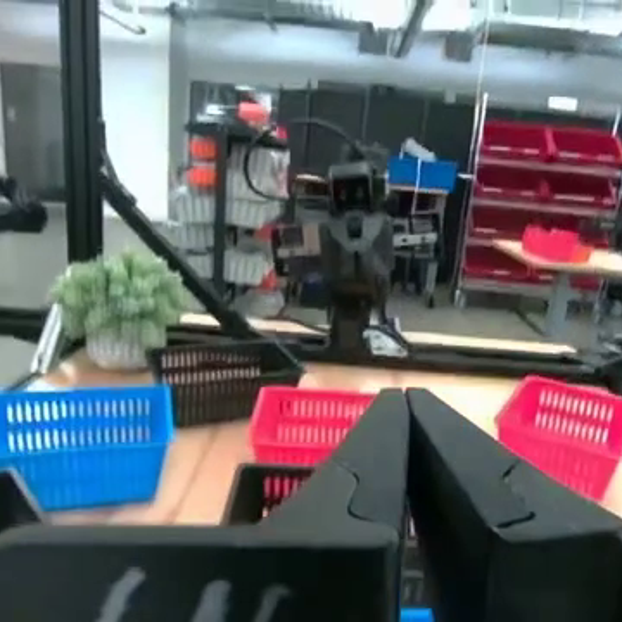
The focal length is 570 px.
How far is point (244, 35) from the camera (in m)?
4.560
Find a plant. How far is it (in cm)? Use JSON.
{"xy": [121, 296], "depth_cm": 62.4}
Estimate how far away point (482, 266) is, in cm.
457.1
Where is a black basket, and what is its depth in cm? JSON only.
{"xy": [204, 389], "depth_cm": 55.2}
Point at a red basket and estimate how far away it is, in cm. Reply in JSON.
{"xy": [562, 422], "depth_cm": 60.6}
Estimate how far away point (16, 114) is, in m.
3.938
